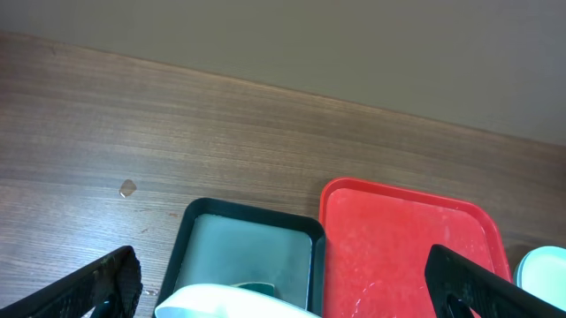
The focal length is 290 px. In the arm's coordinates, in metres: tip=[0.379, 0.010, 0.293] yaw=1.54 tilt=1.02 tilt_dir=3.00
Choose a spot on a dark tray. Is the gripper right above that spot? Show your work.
Dark tray: at (252, 215)
Going straight down, the gripper lands at: (257, 291)
Offset right in the image ≈ 0.006 m
Offset up in the image ≈ 0.123 m
Image right, in the arm's axes = (cos(yaw), sin(yaw)) = (cos(1.54), sin(1.54)) = (0.031, 1.000)
Image up, in the arm's axes = (-sin(yaw), cos(yaw)) = (-1.000, 0.031)
Move = offset right × image right + offset up × image up = 0.006 × (0.031, 1.000) + 0.123 × (-1.000, 0.031) = (-0.123, 0.010) m
Goal = tip + move = (0.379, 0.010) + (-0.123, 0.010) = (0.256, 0.020) m
Distance to move = √((-0.123)² + 0.010²) = 0.123 m
Lined up (within 0.02 m)? 0.123 ≥ 0.02, so no
